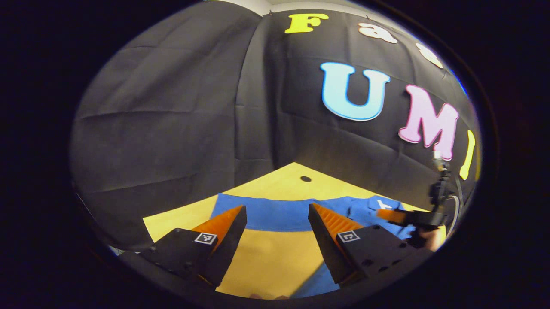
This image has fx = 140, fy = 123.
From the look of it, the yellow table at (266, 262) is 19.8cm from the camera.
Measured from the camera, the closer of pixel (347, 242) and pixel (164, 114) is pixel (347, 242).
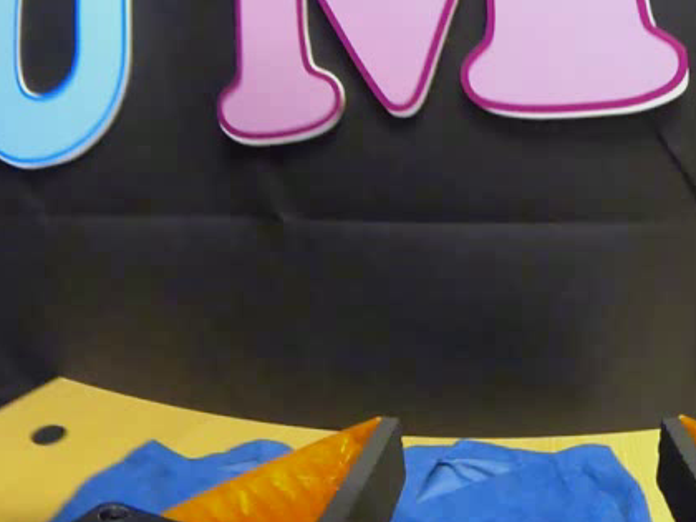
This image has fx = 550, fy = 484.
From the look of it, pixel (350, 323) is 43.6cm from the camera.
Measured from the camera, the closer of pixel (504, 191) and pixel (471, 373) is pixel (504, 191).
